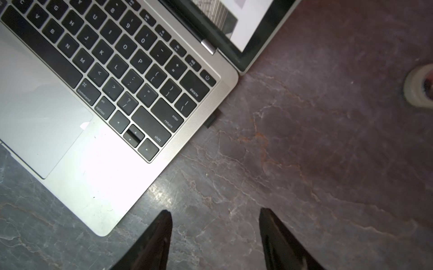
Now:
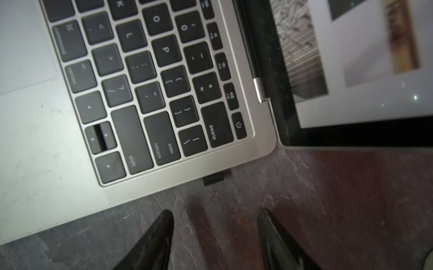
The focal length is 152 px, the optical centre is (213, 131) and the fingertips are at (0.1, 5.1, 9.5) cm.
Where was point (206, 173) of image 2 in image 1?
[204, 120]
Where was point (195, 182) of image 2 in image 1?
[201, 131]
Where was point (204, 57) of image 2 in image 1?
[164, 49]
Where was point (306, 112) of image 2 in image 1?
[237, 40]
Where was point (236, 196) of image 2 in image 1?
[233, 126]
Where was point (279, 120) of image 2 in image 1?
[230, 57]
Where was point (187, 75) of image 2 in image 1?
[160, 67]
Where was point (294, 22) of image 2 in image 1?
out of view
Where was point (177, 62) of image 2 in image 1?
[151, 64]
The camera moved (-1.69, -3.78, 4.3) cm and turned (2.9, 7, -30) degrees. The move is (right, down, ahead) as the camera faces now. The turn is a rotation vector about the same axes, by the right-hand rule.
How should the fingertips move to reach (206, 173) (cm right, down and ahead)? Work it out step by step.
Match in image 1: (204, 120)
Lens distortion: small
Without the rotation = (204, 120) rotated by (-2.9, -7, 30) degrees = (191, 119)
Parallax in y = 119 − 173 = -54 px
Pixels from centre = 119 − 131 = -12 px
Depth = (focal length × move down − pixels from centre × move ahead) / parallax = (152 × (-3.78) − (-12) × 4.3) / (-54) = (-574.56 − (-51.6)) / (-54) = -522.96 / (-54) = 9.7 cm
Right of the camera ≈ -0.4 cm
Down from the camera ≈ 2.5 cm
From the fingertips = (right, down, depth) − fingertips = (-0.4, 2.5, 9.7) − (0.1, 5.1, 9.5) = (-0.5, -2.6, 0.2) cm
Would the fingertips close on that exact spot? no
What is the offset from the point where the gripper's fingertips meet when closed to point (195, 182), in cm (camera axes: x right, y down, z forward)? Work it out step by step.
Match in image 1: (201, 131)
Lens distortion: small
Without the rotation = (201, 131) rotated by (-2.9, -7, 30) degrees = (183, 128)
Parallax in y = 128 − 182 = -54 px
Pixels from centre = 128 − 131 = -3 px
Depth = (focal length × move down − pixels from centre × move ahead) / parallax = (152 × (-3.78) − (-3) × 4.3) / (-54) = (-574.56 − (-12.9)) / (-54) = -561.66 / (-54) = 10.4 cm
Right of the camera ≈ -1.3 cm
Down from the camera ≈ 3.2 cm
From the fingertips = (right, down, depth) − fingertips = (-1.3, 3.2, 10.4) − (0.1, 5.1, 9.5) = (-1.4, -1.9, 0.9) cm
Would the fingertips close on that exact spot? no
